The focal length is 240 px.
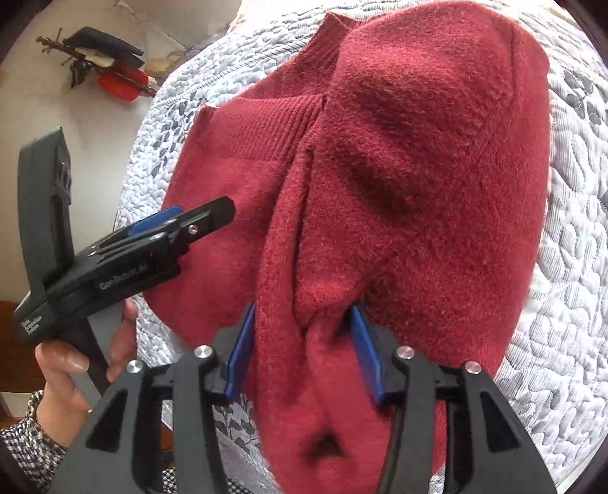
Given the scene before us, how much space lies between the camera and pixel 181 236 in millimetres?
111

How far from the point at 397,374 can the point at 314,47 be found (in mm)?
248

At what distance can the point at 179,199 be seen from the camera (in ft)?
0.780

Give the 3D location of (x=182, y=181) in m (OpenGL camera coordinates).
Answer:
(-0.137, 0.074, -0.236)

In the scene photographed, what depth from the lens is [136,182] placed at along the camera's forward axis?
1.188ft

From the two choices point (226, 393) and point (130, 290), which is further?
point (130, 290)

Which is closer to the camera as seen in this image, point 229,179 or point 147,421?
point 147,421

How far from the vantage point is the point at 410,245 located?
9.9 centimetres

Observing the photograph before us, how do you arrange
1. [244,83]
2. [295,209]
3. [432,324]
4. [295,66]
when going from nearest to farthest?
[432,324], [295,209], [295,66], [244,83]

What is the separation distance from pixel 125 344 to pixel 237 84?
0.994ft

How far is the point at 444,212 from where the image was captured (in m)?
0.092

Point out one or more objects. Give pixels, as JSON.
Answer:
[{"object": "rack", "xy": [109, 72]}, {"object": "grey-white quilt", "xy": [565, 305]}]

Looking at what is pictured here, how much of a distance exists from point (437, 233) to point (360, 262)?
0.039 metres

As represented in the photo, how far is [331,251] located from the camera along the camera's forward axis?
109 mm

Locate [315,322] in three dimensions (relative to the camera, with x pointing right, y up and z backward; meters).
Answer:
(0.005, -0.035, -0.108)

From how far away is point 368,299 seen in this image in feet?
0.365

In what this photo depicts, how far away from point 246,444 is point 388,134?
33.1 centimetres

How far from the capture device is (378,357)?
0.074 meters
